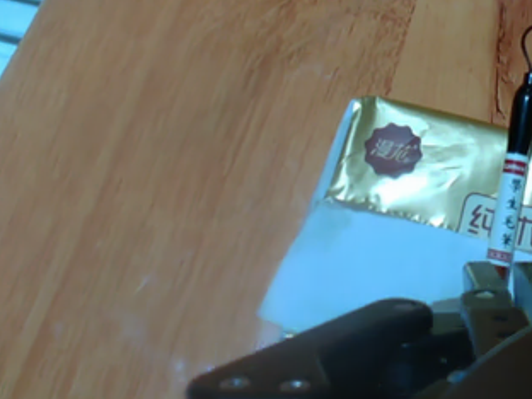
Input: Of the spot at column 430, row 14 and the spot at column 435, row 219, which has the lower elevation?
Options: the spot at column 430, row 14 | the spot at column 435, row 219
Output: the spot at column 430, row 14
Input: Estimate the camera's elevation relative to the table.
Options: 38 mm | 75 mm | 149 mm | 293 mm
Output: 293 mm
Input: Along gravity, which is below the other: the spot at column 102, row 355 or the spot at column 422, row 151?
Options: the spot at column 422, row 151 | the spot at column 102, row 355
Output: the spot at column 102, row 355
